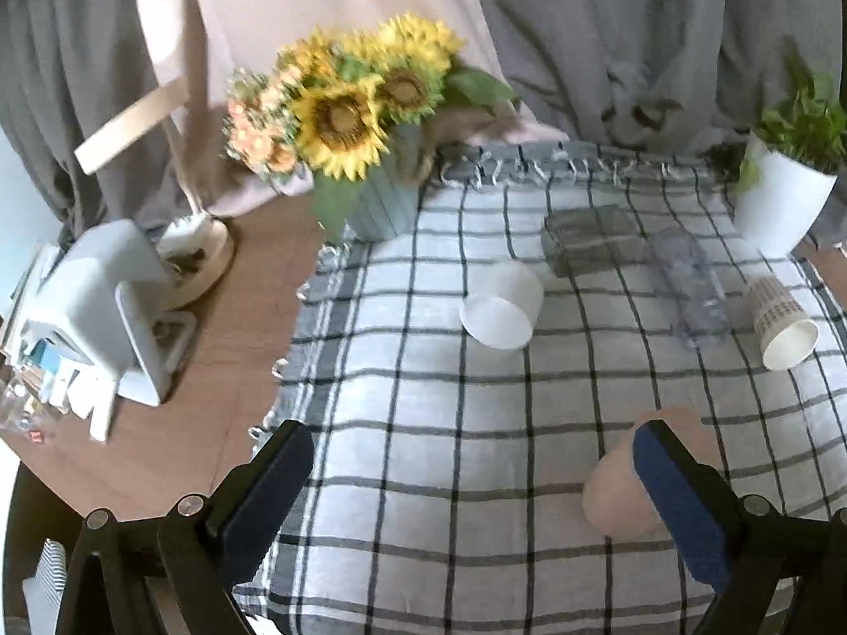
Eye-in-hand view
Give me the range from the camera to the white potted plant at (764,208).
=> Approximately 40.0 cm.
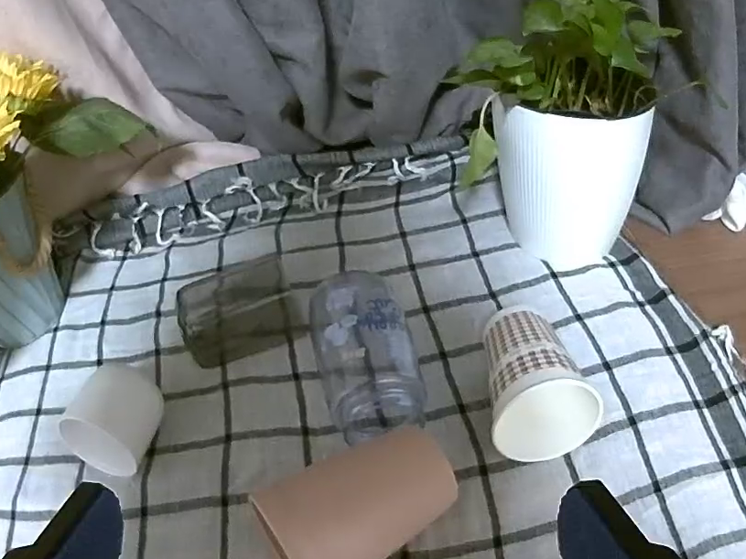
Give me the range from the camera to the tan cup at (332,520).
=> Approximately 28.3 cm.
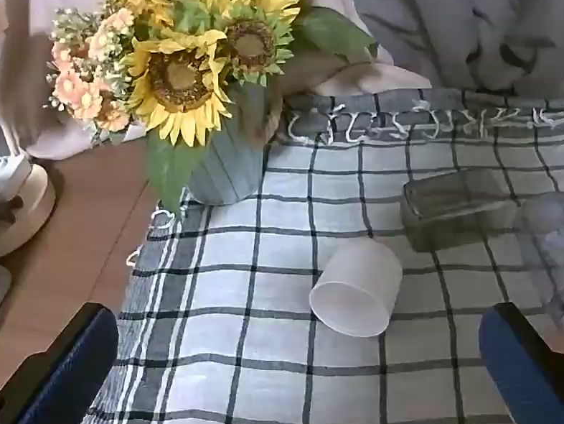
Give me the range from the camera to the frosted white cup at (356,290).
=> Approximately 32.9 cm.
